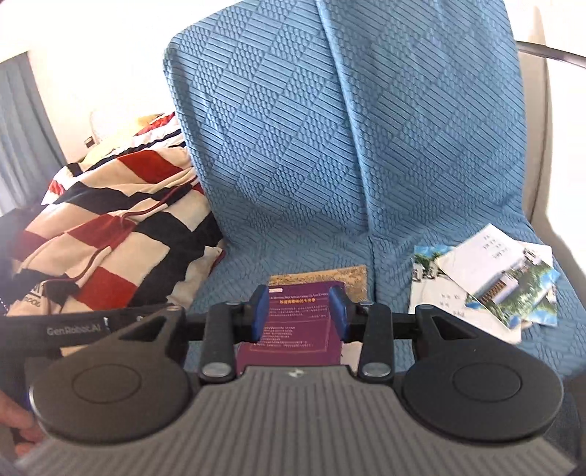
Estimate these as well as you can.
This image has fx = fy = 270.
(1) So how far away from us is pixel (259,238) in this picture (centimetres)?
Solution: Around 62.3cm.
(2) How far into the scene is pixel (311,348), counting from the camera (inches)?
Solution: Around 13.5in.
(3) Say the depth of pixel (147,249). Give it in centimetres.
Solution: Around 47.4cm.
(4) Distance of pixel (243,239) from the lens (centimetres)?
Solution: Around 63.4cm.
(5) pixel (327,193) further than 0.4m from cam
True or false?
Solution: True.
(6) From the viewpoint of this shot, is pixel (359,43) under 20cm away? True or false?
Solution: False.
